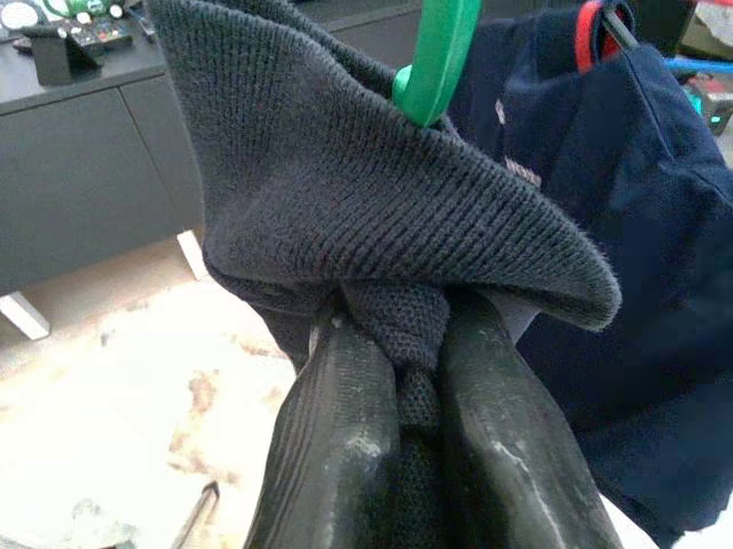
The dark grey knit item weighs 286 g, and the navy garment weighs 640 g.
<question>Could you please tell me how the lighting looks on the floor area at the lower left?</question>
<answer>Very bright and overexposed</answer>
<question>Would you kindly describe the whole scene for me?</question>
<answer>Two dark gripper fingers are pinching a dark grey ribbed knit item that hangs from a green plastic piece. A navy garment hangs to the right, and a long dark cabinet with white legs stands in the background. Below is a pale floor covering with brownish patches.</answer>
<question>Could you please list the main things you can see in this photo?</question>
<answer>Dark knit fabric, gripper fingers, green hanger or hook, navy garment, dark cabinet, pale rug</answer>
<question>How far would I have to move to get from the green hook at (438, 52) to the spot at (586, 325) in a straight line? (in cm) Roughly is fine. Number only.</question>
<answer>5</answer>
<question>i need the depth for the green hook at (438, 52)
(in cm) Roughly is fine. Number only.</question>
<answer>6</answer>
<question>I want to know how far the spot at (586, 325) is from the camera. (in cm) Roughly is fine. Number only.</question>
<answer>8</answer>
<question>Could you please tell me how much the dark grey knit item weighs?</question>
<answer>The dark grey knit item weighs 286 g.</answer>
